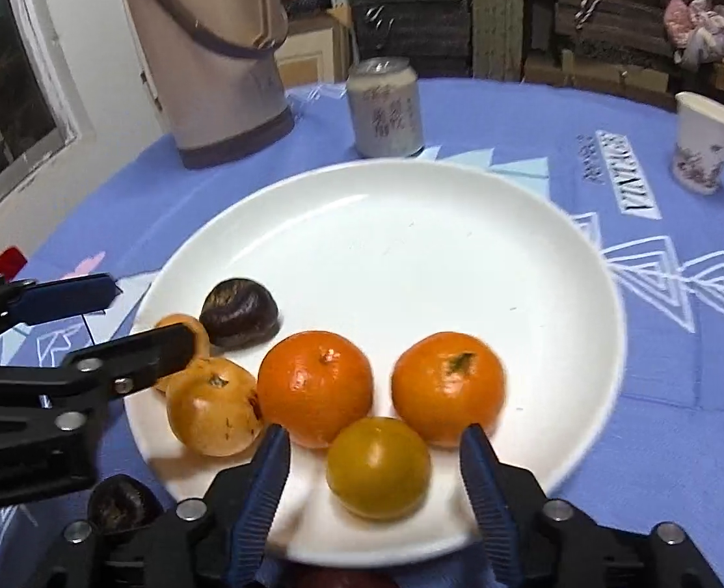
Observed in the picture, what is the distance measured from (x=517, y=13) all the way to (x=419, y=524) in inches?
53.44

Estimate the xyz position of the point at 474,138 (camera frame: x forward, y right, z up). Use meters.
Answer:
(0.375, 0.112, 0.161)

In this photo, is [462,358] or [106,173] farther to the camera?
[106,173]

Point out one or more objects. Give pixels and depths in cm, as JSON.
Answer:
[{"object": "yellow-orange fruit", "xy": [378, 469], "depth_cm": 12.2}, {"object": "white plate", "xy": [413, 245], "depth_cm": 25.4}]

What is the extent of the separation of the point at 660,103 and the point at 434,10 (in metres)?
0.767

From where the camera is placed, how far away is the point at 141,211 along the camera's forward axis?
1.311 ft

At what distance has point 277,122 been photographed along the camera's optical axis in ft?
1.487

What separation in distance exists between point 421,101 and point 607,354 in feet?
1.370

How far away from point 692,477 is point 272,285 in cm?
26.1

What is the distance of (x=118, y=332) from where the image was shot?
0.258 meters

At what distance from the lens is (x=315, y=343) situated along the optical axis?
0.502 ft

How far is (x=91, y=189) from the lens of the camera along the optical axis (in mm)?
1154

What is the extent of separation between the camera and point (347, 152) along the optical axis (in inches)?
15.23

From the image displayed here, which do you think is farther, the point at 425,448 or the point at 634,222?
the point at 634,222

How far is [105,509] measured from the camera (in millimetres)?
139

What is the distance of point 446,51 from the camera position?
44.57 inches

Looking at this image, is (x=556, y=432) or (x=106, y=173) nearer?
(x=556, y=432)

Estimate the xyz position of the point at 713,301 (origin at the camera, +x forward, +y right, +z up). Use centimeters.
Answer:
(18.7, 23.0, 0.3)
